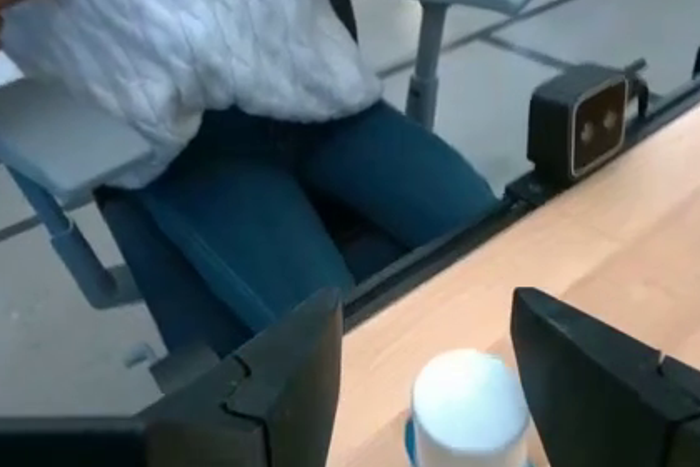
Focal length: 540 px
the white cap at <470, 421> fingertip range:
0.02 metres
